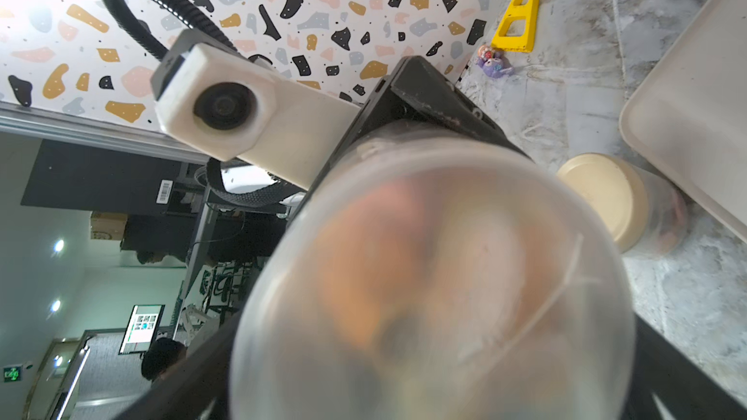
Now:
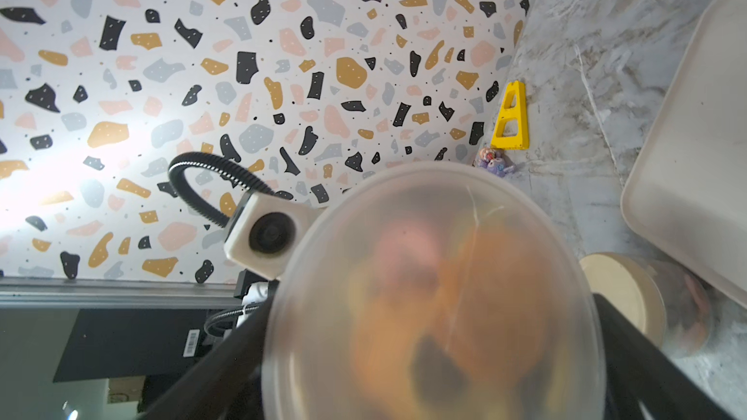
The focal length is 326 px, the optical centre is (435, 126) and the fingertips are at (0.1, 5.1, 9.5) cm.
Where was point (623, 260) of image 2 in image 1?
[618, 161]
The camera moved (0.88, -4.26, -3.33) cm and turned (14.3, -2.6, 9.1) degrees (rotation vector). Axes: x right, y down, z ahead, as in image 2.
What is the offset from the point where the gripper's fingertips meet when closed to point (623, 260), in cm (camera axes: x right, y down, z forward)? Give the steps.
Match in image 1: (618, 161)
Lens distortion: small, but non-square pixels can throw off triangulation
Depth ≈ 29.3 cm
Right of the camera ≈ 16.9 cm
Down from the camera ≈ 11.2 cm
Offset = (right, down, depth) − fingertips = (16.9, 11.2, 29.3) − (0.1, 5.1, 9.5) = (16.8, 6.1, 19.8) cm
Between the fingers? no
